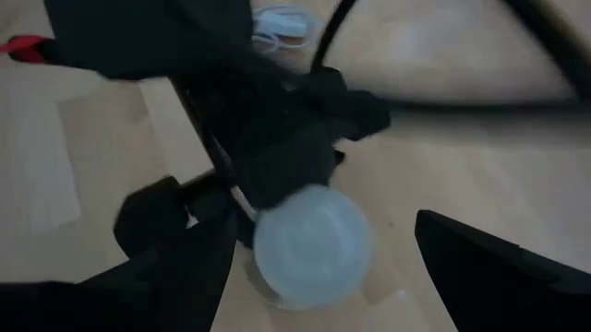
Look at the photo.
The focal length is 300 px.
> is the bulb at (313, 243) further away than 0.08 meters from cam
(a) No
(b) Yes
b
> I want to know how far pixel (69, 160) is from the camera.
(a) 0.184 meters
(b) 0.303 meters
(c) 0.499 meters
b
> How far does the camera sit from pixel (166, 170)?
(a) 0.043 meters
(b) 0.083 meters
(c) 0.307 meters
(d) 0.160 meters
c
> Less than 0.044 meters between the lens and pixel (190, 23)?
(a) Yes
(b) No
b
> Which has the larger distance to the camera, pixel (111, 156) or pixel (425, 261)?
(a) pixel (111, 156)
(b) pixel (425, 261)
a
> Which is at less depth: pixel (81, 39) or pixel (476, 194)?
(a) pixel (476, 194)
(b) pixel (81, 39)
b
